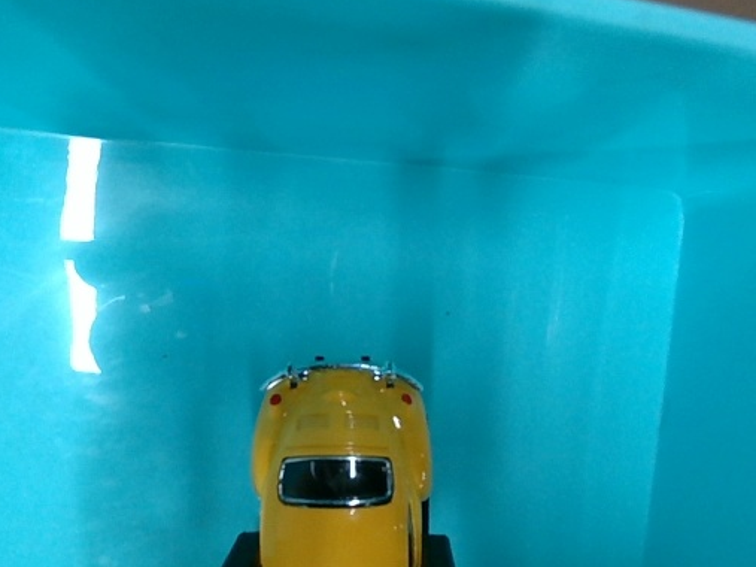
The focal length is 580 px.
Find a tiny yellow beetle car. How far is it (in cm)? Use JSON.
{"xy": [342, 442], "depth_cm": 13.6}
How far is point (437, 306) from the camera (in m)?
0.188
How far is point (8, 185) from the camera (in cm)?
15.0
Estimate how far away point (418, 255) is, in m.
0.183
